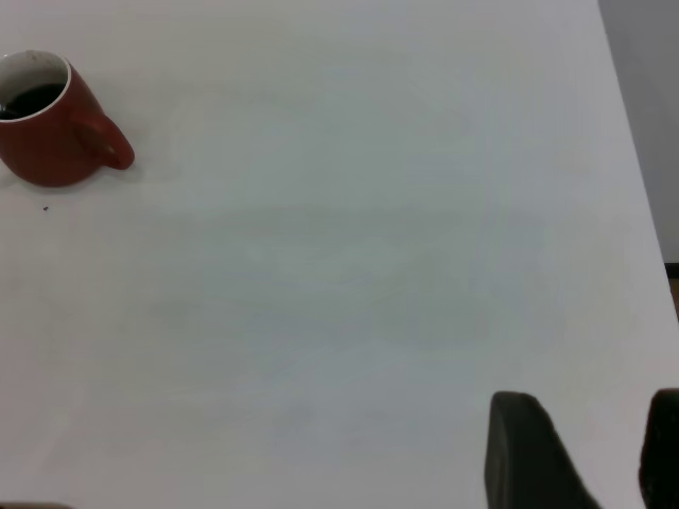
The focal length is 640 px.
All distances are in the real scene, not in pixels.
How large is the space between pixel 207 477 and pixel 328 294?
166 mm

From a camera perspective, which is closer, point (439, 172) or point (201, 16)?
point (439, 172)

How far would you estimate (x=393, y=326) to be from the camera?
0.511 meters

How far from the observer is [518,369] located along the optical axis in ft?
1.616

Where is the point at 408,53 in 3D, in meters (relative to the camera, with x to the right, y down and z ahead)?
(0.076, -0.210, 0.658)

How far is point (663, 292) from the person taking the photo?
1.715ft

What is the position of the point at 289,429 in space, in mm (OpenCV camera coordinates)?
(-33, 124, 472)

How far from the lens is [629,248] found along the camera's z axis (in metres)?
0.543

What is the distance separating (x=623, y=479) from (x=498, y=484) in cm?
39.7

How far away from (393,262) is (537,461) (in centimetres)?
44.3

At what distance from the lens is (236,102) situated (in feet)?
2.064

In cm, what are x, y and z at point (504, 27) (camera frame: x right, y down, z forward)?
(17.7, -24.2, 67.4)

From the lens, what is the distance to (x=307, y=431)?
0.471 m

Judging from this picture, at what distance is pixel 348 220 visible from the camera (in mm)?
560

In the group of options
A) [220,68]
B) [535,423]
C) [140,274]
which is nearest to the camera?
[535,423]

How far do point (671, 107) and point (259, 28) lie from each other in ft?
1.730

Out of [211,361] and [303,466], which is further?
[211,361]

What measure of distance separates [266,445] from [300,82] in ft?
1.169

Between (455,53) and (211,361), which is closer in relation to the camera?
(211,361)

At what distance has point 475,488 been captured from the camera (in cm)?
45.1

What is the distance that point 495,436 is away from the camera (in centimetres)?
11.7

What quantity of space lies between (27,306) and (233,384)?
183mm

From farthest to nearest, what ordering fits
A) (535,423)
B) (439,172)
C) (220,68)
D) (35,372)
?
(220,68)
(439,172)
(35,372)
(535,423)
